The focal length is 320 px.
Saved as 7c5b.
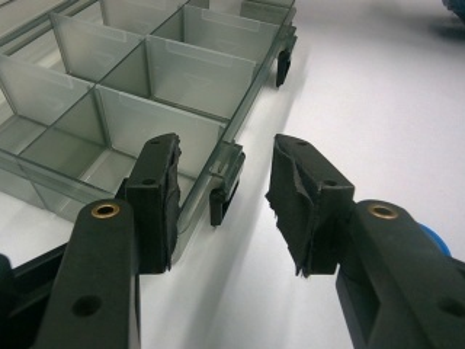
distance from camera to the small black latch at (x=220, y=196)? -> approximately 12.5 cm
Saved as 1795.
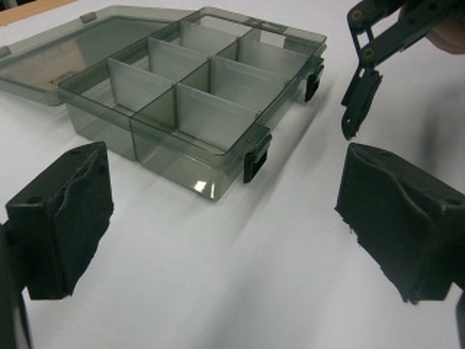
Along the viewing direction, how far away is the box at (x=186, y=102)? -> approximately 22.1 cm
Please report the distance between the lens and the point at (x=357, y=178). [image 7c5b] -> approximately 17.8 cm
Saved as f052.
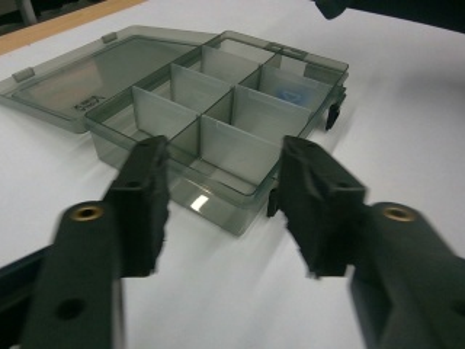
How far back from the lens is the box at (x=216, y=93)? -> approximately 26.3 cm
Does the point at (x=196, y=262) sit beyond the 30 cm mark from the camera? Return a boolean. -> false
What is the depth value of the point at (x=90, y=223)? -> approximately 6.9 cm
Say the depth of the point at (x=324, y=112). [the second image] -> approximately 28.6 cm
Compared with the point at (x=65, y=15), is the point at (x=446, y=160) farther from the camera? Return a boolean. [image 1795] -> false
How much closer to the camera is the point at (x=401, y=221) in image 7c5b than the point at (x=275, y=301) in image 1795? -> 9.3 cm
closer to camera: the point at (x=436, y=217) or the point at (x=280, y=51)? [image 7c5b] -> the point at (x=436, y=217)
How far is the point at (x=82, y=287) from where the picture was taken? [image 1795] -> approximately 15.3 cm
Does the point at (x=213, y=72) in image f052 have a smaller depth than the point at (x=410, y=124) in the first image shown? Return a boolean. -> false
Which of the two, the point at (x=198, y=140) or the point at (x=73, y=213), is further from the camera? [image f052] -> the point at (x=198, y=140)
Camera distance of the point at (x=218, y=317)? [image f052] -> approximately 16.4 cm
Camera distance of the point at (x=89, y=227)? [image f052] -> approximately 6.8 cm
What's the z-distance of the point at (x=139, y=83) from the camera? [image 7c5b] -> approximately 17.6 cm
